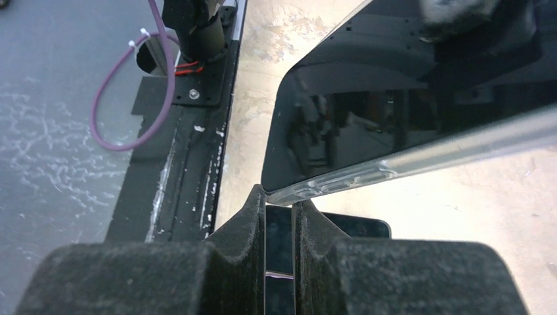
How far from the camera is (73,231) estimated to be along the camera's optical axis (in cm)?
30.9

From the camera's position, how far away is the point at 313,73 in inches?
4.58

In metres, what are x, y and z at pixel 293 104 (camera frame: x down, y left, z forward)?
(-0.025, -0.004, 0.124)

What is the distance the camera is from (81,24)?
1.479 ft

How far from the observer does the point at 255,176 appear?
34.5 centimetres

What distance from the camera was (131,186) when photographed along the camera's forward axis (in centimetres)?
33.1

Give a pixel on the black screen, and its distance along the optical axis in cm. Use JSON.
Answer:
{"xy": [381, 118], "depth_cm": 8.2}

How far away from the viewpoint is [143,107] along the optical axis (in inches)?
14.95

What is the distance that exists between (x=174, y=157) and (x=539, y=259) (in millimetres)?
428

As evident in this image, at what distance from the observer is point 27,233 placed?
30.8 centimetres

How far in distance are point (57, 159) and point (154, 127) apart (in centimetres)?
13.5

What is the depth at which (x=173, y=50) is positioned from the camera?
426mm

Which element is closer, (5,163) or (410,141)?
(410,141)

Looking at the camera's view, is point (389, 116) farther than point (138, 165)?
No

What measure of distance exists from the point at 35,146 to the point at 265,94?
0.301 m

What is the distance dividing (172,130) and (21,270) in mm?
213

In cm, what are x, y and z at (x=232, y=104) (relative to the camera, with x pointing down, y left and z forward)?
(-7.9, 7.1, 39.2)

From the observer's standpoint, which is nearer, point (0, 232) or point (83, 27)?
point (0, 232)
